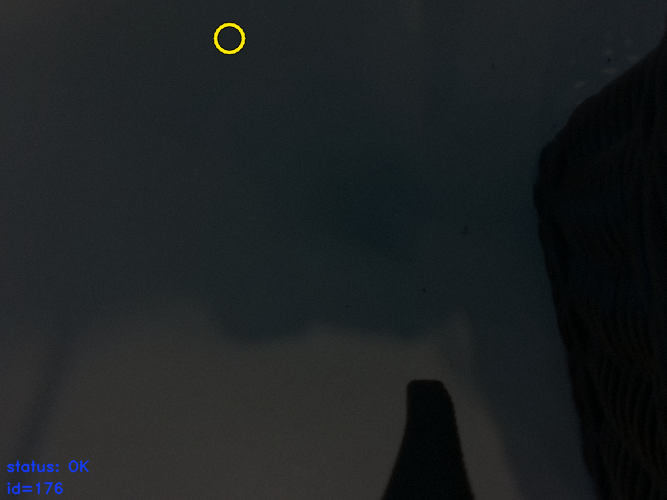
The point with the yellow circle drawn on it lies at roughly 13 centimetres from the camera.
